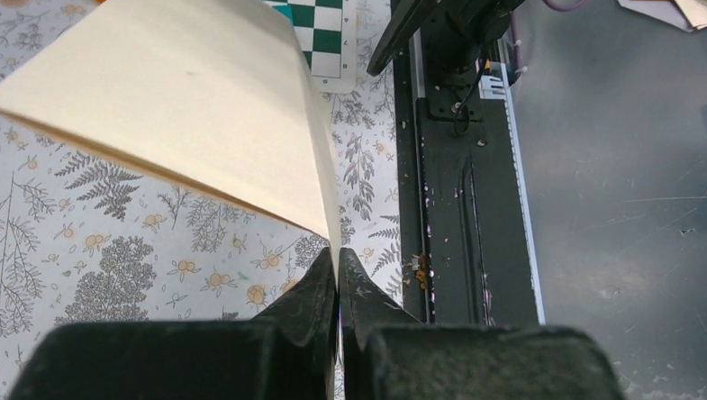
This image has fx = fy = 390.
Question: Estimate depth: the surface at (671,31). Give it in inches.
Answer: Approximately 24.1 inches

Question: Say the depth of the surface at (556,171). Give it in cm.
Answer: Approximately 49.6 centimeters

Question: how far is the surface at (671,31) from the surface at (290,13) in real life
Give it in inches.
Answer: Approximately 23.1 inches

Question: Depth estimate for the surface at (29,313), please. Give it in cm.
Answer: Approximately 35.4 centimeters

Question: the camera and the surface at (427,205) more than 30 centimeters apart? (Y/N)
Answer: Y

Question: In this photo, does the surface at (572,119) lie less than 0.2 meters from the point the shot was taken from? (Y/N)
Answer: N

